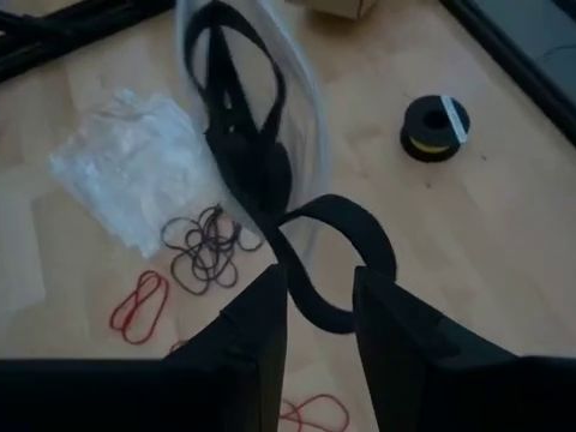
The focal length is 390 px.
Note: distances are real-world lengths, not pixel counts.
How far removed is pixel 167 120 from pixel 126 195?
112mm

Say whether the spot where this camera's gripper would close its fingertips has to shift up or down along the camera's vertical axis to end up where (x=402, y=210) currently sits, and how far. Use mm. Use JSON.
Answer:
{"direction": "up", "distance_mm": 25}

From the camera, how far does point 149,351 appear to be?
39.2 cm

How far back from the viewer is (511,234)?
398 mm

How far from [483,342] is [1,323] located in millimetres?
510

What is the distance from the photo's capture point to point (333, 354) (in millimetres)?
372

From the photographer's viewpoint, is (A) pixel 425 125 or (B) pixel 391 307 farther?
(A) pixel 425 125

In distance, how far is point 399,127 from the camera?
1.515ft

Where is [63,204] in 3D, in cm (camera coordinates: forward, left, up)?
(47.2, 27.9, 1.4)

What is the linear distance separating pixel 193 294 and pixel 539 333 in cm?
33.6

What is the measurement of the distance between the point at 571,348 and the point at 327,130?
327 mm

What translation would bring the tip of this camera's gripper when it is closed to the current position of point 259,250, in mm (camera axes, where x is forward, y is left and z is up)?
(313, 39, -18)

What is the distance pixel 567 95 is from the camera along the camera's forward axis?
43.7 cm

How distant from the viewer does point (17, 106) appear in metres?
0.547

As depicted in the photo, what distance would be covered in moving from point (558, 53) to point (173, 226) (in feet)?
4.894

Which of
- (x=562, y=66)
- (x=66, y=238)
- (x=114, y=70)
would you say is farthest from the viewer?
(x=562, y=66)

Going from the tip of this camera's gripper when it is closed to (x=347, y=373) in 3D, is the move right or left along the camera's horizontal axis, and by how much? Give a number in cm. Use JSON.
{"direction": "right", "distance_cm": 4.7}

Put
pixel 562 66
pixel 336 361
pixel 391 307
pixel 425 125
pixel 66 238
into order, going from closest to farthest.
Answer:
pixel 391 307
pixel 336 361
pixel 425 125
pixel 66 238
pixel 562 66

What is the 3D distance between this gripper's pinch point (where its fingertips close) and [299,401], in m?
0.294

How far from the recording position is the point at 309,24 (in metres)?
0.543

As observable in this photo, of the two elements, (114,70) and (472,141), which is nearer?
(472,141)

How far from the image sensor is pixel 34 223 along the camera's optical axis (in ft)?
1.531

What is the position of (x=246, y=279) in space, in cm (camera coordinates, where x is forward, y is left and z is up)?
(41.1, 4.4, -6.7)

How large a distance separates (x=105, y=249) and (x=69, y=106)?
233 millimetres

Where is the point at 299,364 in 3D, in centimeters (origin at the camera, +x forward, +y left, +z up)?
(37.2, -1.1, -14.2)

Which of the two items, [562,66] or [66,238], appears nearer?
[66,238]

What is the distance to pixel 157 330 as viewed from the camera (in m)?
0.400
